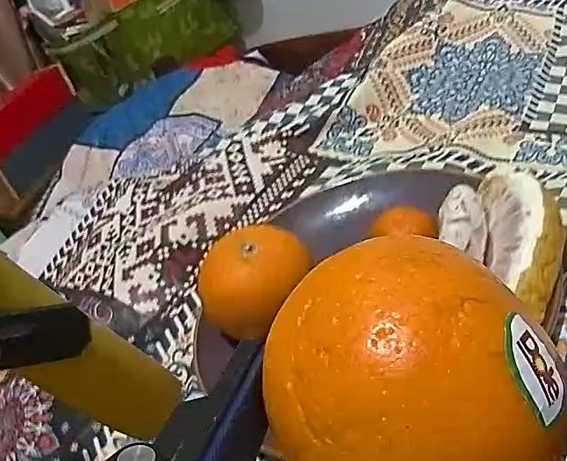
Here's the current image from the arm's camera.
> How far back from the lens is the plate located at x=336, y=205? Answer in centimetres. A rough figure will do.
It's about 34 cm away.
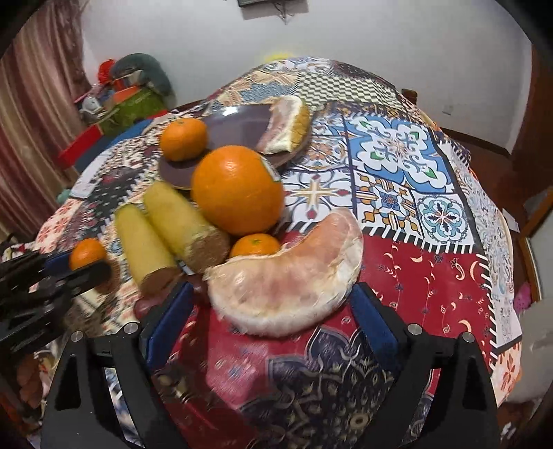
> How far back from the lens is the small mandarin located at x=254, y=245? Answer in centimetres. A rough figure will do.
It's about 13 cm away.
